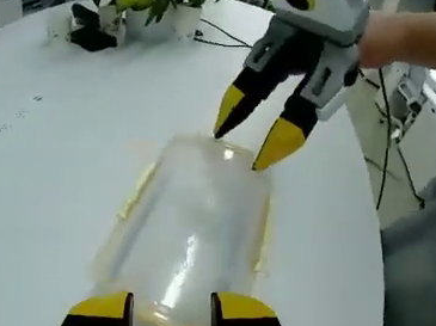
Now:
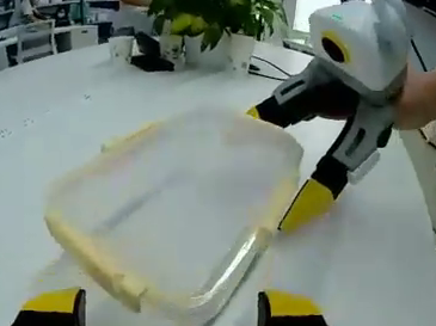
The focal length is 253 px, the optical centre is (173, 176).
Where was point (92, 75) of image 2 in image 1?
[33, 64]
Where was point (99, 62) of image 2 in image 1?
[36, 43]
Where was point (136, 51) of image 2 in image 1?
[74, 26]
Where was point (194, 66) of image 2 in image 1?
[136, 38]
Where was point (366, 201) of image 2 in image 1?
[319, 187]
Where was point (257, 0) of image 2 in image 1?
out of view
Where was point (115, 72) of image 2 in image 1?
[56, 55]
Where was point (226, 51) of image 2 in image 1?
[171, 22]
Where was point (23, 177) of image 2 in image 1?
[13, 223]
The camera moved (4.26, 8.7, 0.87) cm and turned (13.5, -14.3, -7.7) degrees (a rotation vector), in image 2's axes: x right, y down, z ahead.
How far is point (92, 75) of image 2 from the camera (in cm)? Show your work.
In image 1: (33, 64)
Lens distortion: too large to triangulate
Depth by eye ≈ 55.5 cm
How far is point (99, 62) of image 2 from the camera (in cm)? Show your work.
In image 1: (36, 43)
Lens distortion: too large to triangulate
Depth by eye ≈ 67.9 cm
